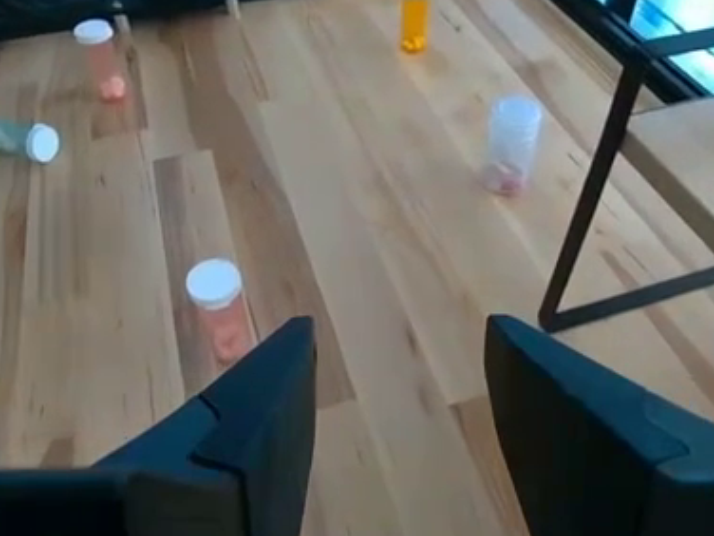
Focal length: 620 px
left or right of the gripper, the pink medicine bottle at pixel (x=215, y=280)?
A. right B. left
B. left
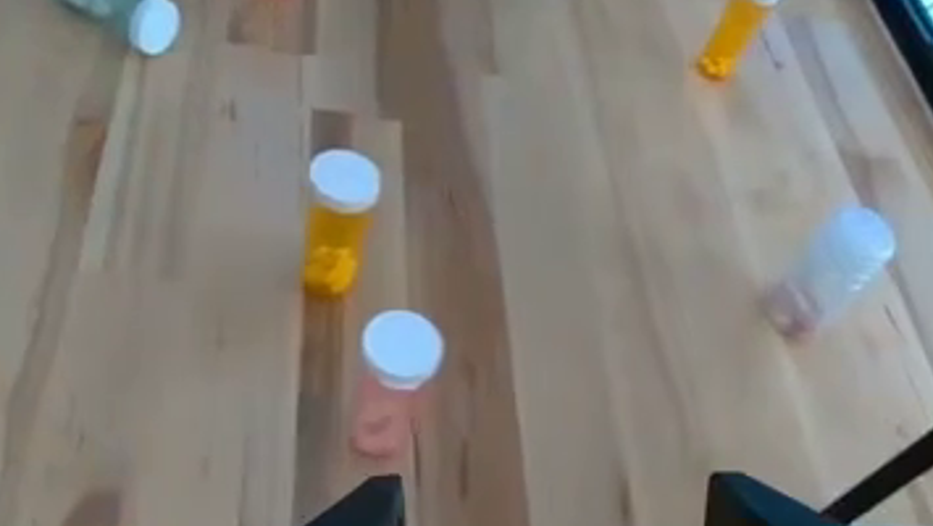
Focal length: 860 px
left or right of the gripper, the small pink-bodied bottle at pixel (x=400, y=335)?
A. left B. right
A. left
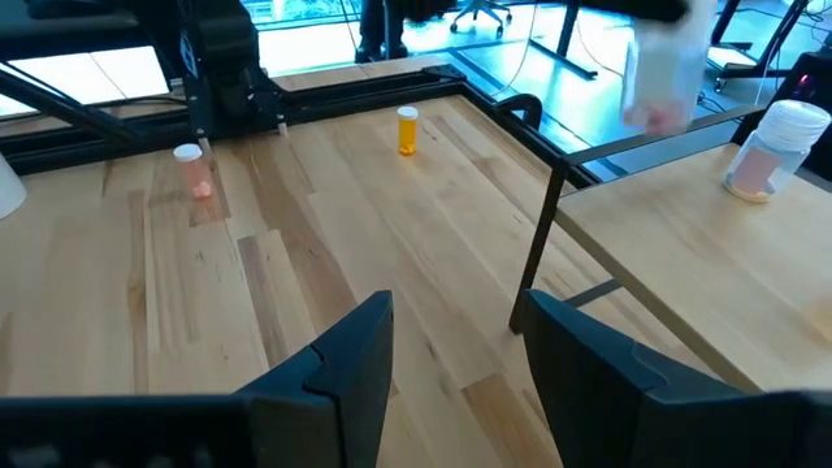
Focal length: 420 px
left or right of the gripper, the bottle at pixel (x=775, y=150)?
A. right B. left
A. right
